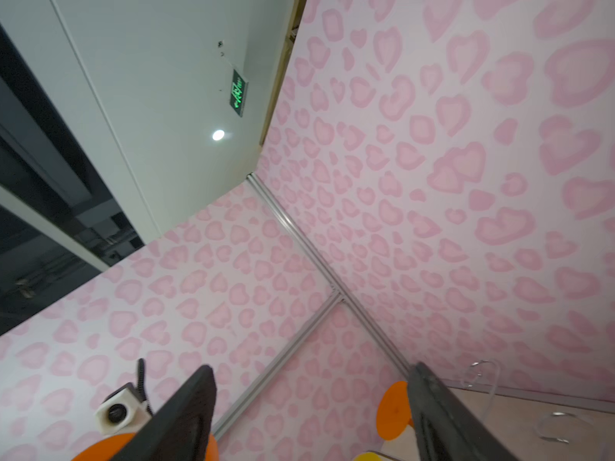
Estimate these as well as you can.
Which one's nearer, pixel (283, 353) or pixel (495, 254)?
The closer one is pixel (495, 254).

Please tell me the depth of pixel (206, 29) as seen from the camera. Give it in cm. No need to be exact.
The camera is 172 cm from pixel (206, 29).

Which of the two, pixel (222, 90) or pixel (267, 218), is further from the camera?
I'd go with pixel (222, 90).

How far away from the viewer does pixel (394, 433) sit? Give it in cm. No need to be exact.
Pixel (394, 433) sits about 32 cm away.

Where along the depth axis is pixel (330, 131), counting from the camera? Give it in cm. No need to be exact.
Approximately 66 cm.

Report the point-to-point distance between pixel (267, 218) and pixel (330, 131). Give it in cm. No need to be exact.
Roughly 45 cm in a straight line.

